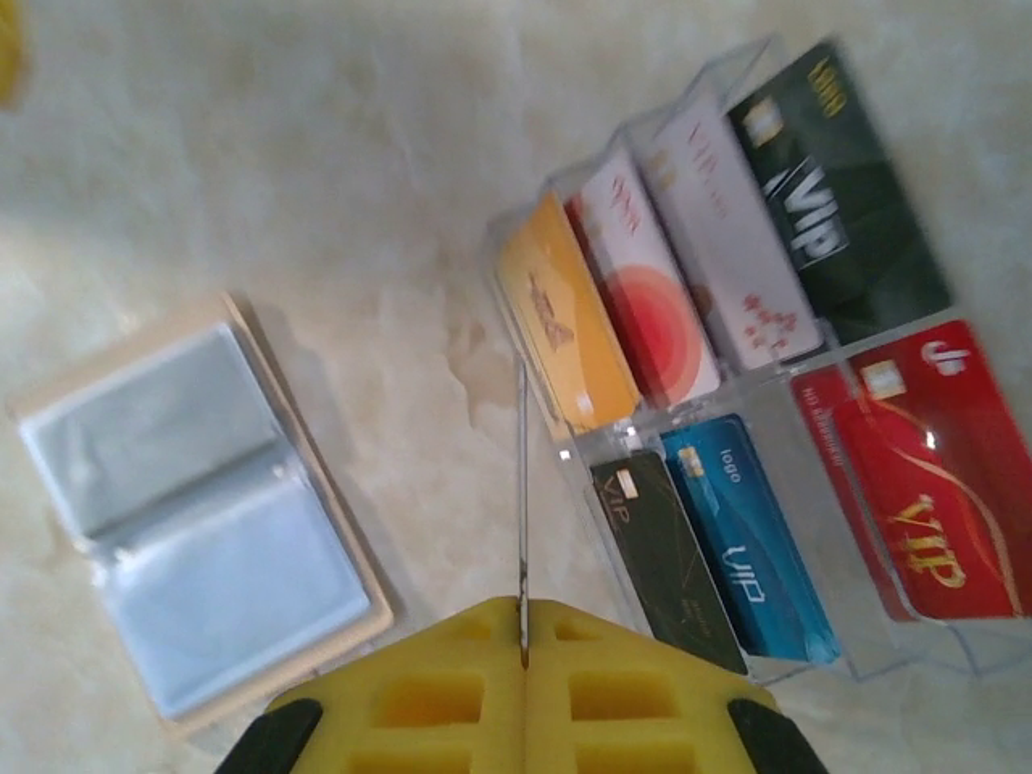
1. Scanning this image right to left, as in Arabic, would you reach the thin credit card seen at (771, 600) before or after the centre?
before
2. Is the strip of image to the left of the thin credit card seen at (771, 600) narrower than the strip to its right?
no
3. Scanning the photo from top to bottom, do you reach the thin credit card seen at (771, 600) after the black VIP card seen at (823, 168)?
yes
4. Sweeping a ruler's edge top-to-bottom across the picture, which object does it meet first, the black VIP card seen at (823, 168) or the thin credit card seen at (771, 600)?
the black VIP card
